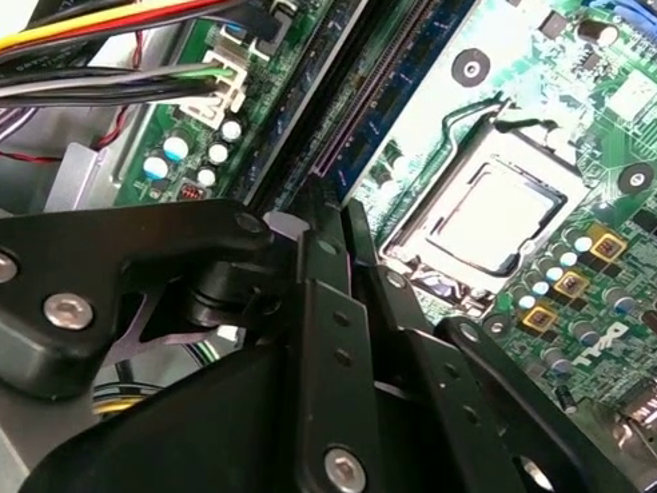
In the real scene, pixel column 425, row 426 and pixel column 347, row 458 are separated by 0.9 inches, point to point.
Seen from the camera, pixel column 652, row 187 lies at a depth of 7.6 inches.
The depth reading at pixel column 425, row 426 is 3.4 inches.
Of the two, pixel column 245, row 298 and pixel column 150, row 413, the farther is pixel column 245, row 298.
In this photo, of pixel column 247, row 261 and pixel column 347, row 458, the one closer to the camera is pixel column 347, row 458.
